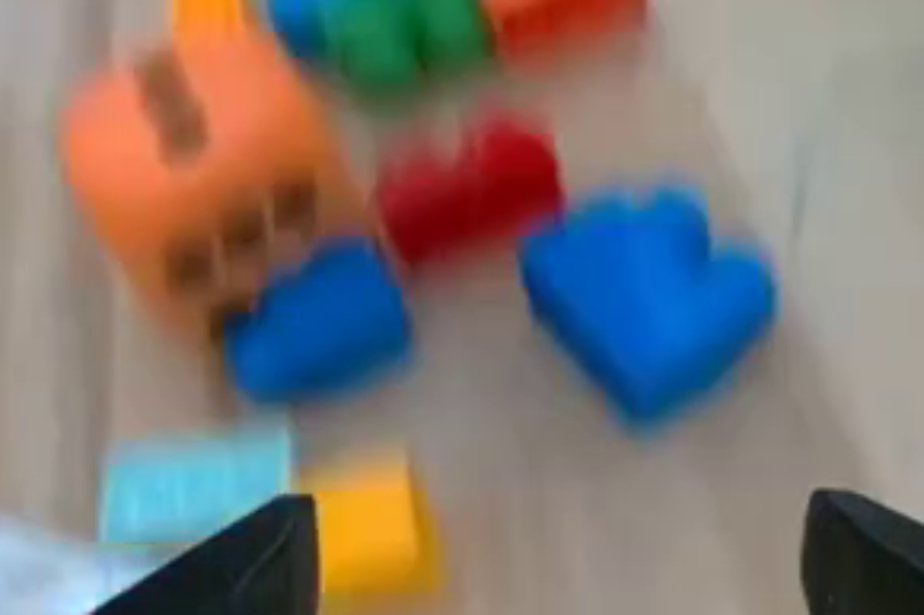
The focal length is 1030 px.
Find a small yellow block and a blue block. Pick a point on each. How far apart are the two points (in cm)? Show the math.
Small yellow block: at (377, 540), depth ≈ 28.5 cm
Blue block: at (654, 301), depth ≈ 30.4 cm
Offset in the image plane ≈ 10.5 cm
Depth offset = 30.4 - 28.5 = 1.9 cm
Distance = √(offset in the image plane² + depth offset²) = √(10.5² + 1.9²) = 10.7 cm
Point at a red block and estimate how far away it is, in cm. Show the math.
Location: (469, 202)
Edge pixels: (382, 224), (553, 154)
Size in pixels = √((553 - 382)² + (224 - 154)²) = 185 px
Actual size ≈ 6.2 cm
Distance from the camera = focal length · actual size / size in pixels = 1030 · 6.2 / 185 = 34.5 cm
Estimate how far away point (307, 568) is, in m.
0.10
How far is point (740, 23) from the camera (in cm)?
39.7
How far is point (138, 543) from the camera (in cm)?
32.5
